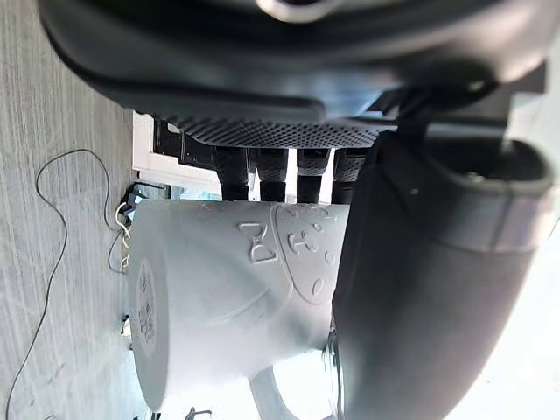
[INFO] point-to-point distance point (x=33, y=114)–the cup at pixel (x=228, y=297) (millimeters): 1229
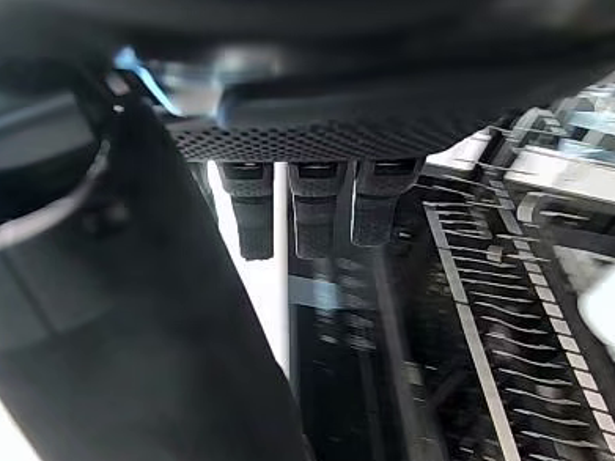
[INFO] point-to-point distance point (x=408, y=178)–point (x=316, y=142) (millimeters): 62
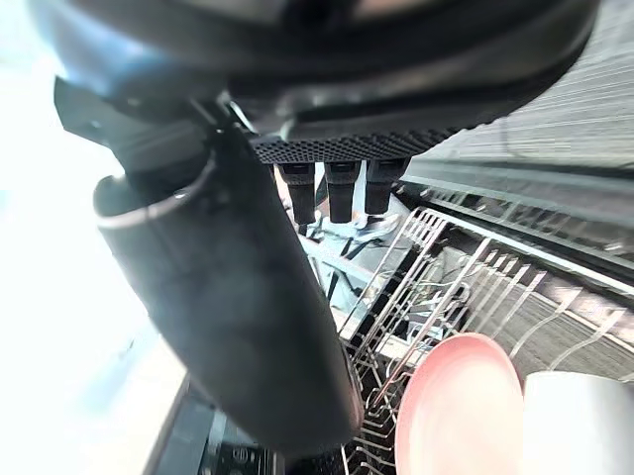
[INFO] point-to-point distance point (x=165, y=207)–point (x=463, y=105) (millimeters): 53
